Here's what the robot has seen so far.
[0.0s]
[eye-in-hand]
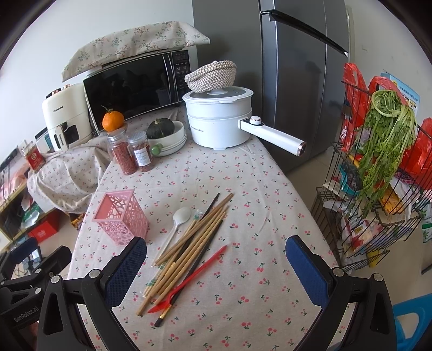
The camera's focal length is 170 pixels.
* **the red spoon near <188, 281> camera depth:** 24.9 centimeters
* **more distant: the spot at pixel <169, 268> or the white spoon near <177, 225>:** the white spoon near <177, 225>
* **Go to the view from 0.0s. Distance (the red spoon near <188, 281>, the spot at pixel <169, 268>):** 4.6 centimeters
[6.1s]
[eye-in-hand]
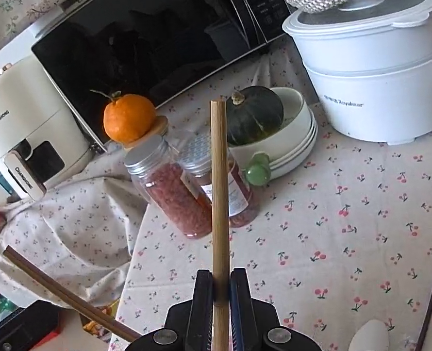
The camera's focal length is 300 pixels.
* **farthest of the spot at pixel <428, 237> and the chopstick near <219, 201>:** the spot at pixel <428, 237>
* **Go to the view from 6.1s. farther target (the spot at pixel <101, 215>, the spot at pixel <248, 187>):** the spot at pixel <101, 215>
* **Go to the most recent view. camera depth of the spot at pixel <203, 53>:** 51.7 centimeters
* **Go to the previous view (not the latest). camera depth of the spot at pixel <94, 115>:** 46.6 centimeters
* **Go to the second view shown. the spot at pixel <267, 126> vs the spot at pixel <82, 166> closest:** the spot at pixel <267, 126>
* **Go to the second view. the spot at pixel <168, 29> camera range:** 47.8 centimeters
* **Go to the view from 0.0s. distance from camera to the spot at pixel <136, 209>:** 30.1 centimeters
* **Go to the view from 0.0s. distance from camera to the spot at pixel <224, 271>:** 26.5 centimeters
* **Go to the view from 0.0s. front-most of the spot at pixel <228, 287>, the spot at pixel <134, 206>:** the spot at pixel <228, 287>
